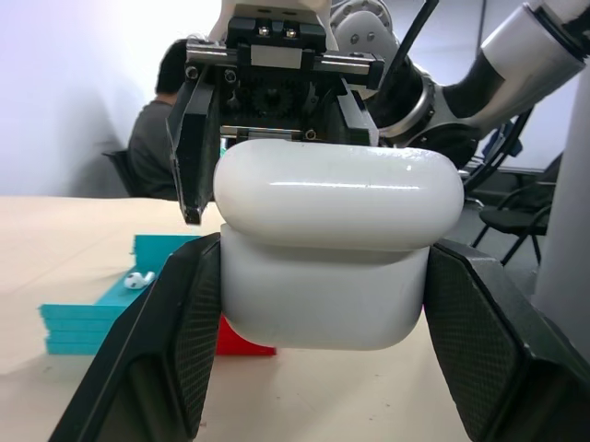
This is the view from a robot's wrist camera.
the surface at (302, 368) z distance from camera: 24.4 centimeters
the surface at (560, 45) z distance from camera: 24.2 centimeters
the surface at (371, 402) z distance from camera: 21.7 centimeters
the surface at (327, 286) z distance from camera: 8.2 centimeters
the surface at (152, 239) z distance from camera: 38.0 centimeters
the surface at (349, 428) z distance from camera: 19.8 centimeters
